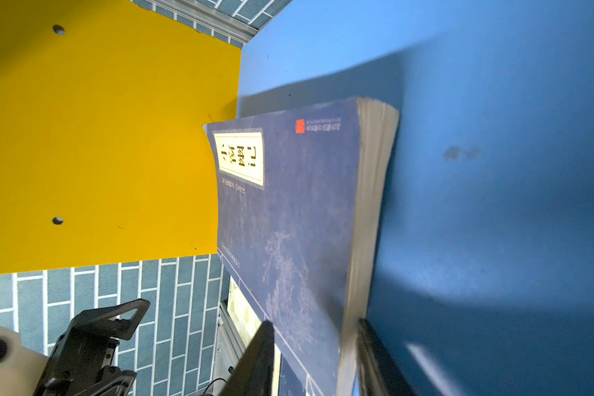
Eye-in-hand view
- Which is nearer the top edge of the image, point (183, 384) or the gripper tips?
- The gripper tips
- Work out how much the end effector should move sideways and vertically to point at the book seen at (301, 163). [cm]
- Left by 0.2 centimeters, then up by 5.2 centimeters
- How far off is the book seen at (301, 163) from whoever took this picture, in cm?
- 10.9 centimeters
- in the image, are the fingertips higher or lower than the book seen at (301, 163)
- Lower
